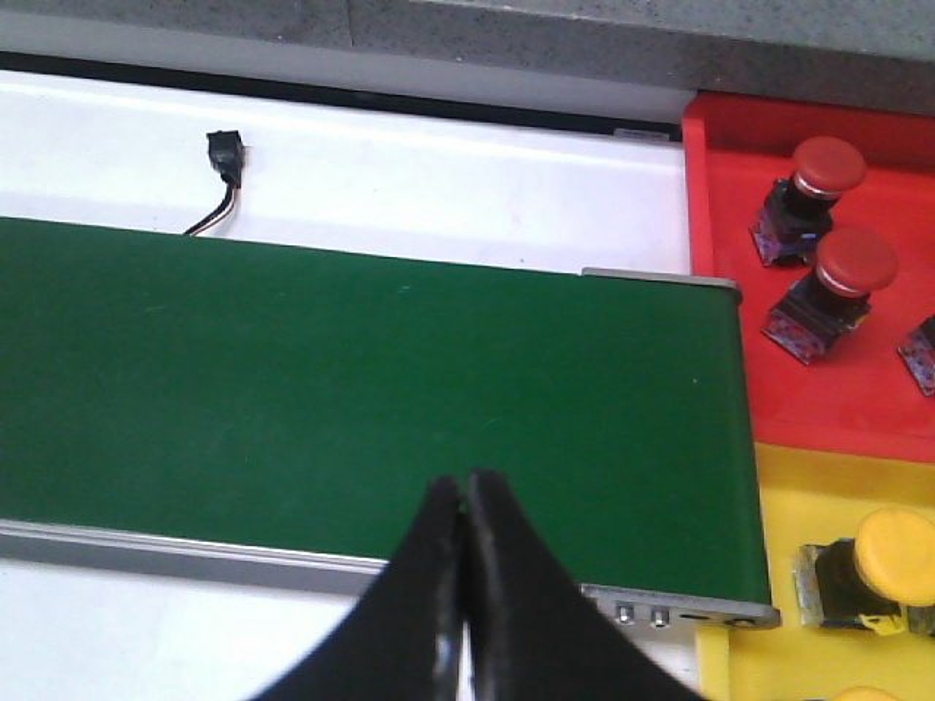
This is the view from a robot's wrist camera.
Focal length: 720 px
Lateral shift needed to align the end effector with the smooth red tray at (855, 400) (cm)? Something like 21.0 cm right.
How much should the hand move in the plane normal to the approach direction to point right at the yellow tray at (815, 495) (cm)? It's 17.5 cm right and 13.5 cm down in the gripper's frame.
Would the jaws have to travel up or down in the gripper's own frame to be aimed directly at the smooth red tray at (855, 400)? Go down.
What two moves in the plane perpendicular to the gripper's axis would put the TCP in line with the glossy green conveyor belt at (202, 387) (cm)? It's 11.9 cm left and 6.3 cm down.
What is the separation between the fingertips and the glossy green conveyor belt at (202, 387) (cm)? It measures 23.4 cm.
